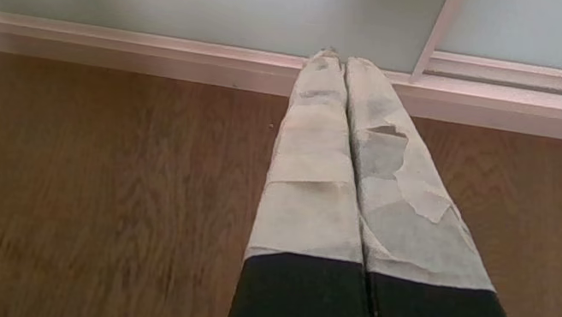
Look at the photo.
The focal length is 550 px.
Along the viewing direction, how far away is the wooden floor at pixel (x=81, y=201) (inches)? Use a full sentence. The camera sees the wooden floor at pixel (x=81, y=201) at a depth of 27.3 inches.
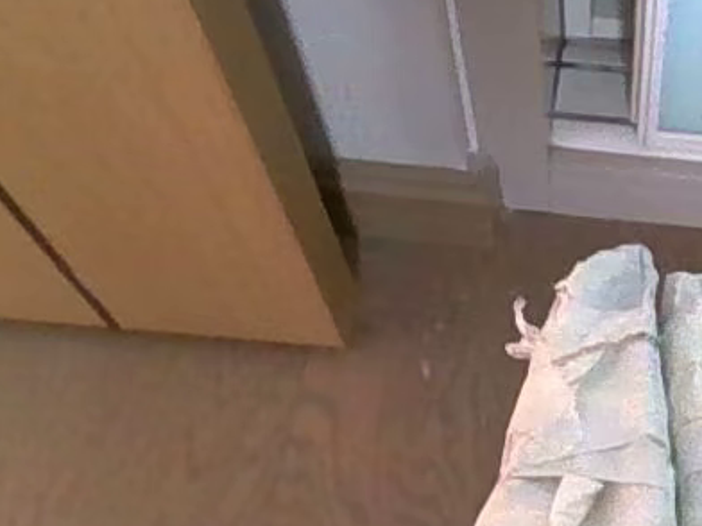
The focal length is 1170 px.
Along the viewing direction, how far away is the spot at pixel (x=92, y=373) (inches)? Use a full sentence. The camera sees the spot at pixel (x=92, y=373) at a depth of 31.5 inches.
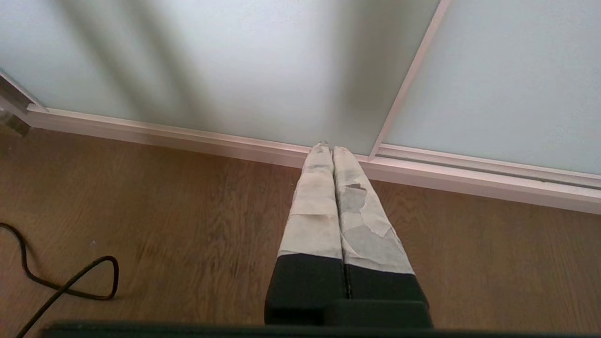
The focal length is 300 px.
Along the viewing direction, how far away is the wooden floor at pixel (x=188, y=211) (inches)? Use a full sentence. The camera sees the wooden floor at pixel (x=188, y=211) at a depth of 27.3 inches.
